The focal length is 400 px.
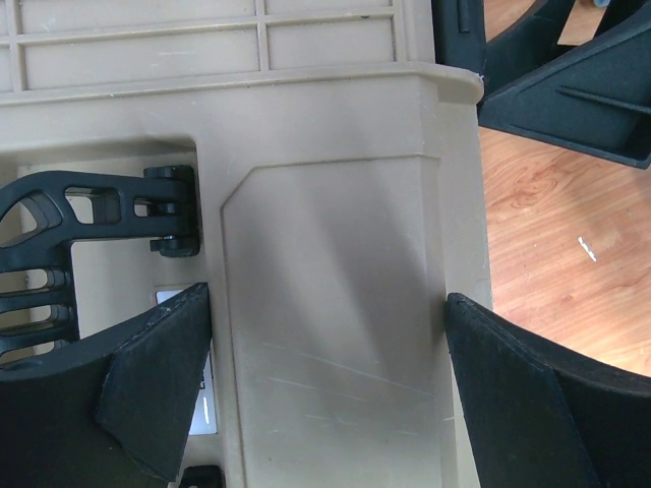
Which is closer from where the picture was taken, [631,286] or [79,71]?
[79,71]

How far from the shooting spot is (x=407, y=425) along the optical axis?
130 millimetres

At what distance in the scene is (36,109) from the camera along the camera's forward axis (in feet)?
0.44

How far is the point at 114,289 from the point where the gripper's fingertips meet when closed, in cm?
8.3

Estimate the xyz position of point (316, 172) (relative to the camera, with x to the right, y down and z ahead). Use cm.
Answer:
(-0.5, -2.5, 13.1)

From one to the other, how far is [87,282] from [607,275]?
40.2 cm

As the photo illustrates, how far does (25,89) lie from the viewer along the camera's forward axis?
0.13m

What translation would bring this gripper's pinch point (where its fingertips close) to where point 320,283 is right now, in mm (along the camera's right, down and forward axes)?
(-3, -7, -18)

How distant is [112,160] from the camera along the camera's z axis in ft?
0.48

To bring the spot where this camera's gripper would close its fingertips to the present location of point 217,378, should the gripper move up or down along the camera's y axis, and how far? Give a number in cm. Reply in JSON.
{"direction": "down", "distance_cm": 2.5}

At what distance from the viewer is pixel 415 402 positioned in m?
0.13

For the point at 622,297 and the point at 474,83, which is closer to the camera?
the point at 474,83

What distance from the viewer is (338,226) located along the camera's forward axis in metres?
0.13

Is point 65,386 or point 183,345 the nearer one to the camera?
point 65,386

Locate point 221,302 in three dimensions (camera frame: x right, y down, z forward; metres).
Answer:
(-0.036, 0.018, 0.131)

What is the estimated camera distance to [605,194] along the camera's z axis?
355 mm

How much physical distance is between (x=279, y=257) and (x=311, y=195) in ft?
0.07

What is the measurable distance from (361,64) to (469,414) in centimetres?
11.5

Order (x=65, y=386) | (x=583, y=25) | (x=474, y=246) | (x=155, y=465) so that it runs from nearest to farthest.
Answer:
(x=65, y=386) → (x=155, y=465) → (x=474, y=246) → (x=583, y=25)

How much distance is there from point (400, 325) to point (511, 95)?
0.397ft

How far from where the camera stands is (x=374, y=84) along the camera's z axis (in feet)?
0.43

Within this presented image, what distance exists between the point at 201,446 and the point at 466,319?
0.10 metres

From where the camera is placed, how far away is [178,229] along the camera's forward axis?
0.14 m

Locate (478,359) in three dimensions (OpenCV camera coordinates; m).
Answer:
(0.041, 0.031, 0.111)

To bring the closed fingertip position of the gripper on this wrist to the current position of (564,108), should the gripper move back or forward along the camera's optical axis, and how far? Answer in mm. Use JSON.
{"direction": "forward", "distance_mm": 30}

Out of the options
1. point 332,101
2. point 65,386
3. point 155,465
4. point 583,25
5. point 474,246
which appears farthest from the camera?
point 583,25

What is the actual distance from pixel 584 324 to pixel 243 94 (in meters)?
0.37
